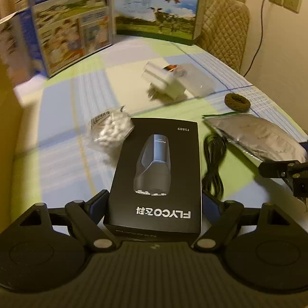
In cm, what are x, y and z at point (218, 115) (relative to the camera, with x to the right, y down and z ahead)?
(10.2, -6.2, 26.6)

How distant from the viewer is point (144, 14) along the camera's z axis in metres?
0.424

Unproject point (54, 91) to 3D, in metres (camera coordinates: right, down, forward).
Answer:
(-0.206, -0.127, 0.308)

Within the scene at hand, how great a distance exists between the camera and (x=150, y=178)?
13.9cm

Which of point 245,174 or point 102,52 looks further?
point 102,52

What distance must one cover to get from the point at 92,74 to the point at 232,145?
316mm

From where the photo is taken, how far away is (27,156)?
21.9 cm

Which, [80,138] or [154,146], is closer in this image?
[154,146]

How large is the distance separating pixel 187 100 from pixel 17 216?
1.049 feet

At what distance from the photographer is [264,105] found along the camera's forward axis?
307 millimetres

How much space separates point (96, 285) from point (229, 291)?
39 mm

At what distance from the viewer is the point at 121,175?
147 millimetres

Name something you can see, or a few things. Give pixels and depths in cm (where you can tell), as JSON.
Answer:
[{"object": "coiled black cable", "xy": [214, 163]}, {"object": "black FLYCO shaver box", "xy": [159, 170], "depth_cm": 14.0}]

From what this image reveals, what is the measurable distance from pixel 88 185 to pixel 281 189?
25.9 cm

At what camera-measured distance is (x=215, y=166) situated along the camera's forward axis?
208mm

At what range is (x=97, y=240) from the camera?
0.204 ft

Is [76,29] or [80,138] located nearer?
[80,138]

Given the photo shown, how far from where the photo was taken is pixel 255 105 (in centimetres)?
30.6
